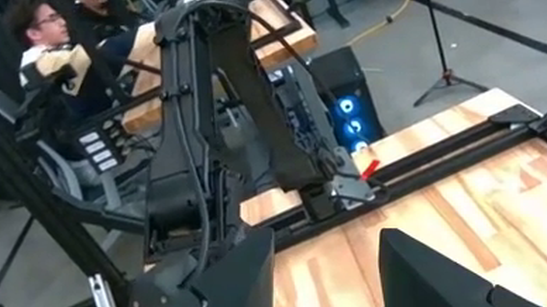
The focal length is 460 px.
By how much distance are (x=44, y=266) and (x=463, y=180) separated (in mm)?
2832

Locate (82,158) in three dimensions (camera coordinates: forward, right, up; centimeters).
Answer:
(184.9, -75.4, -2.1)

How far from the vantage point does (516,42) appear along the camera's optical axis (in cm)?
282.7

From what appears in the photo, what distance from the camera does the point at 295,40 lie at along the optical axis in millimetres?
1725

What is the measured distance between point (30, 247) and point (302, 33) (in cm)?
253.7

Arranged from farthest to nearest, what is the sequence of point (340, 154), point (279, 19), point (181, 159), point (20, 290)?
point (20, 290)
point (279, 19)
point (340, 154)
point (181, 159)

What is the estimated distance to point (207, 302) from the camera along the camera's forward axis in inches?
2.70

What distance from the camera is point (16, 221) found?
3640mm

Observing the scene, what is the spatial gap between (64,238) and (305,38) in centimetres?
123.7

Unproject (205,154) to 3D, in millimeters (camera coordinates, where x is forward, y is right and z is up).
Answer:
(389, -57, -1)

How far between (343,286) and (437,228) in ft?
0.528

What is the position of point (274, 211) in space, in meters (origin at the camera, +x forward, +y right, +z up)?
(0.846, 0.002, -0.108)

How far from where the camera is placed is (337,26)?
4.558 m

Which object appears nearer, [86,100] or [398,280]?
[398,280]

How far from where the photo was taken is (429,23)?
12.057ft

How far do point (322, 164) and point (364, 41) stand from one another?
11.193 ft

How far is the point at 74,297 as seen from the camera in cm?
244.5

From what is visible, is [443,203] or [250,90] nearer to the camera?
[250,90]

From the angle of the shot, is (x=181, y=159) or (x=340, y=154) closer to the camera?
(x=181, y=159)

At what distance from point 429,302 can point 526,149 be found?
0.739 meters

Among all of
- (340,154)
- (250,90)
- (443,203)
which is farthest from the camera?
(340,154)

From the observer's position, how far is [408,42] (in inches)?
138.07

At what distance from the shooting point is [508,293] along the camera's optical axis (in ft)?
0.231
